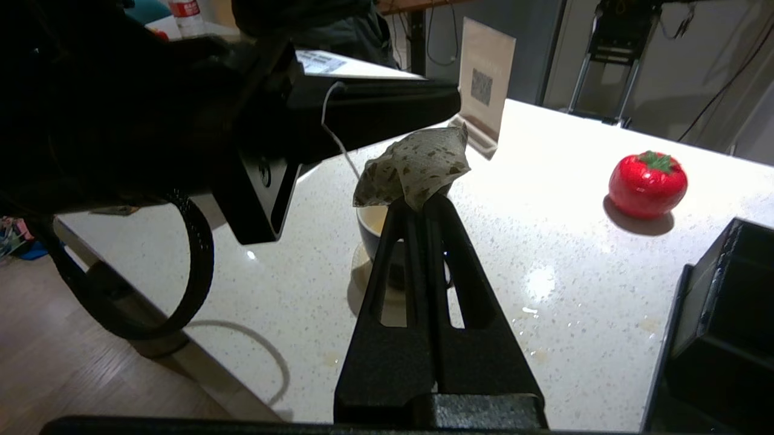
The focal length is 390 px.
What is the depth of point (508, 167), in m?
0.541
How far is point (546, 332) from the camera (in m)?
0.367
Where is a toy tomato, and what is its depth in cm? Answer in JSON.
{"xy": [649, 182], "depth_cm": 41.7}
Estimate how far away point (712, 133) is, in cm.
130.8
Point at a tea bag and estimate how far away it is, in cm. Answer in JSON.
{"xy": [423, 162], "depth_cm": 10.6}
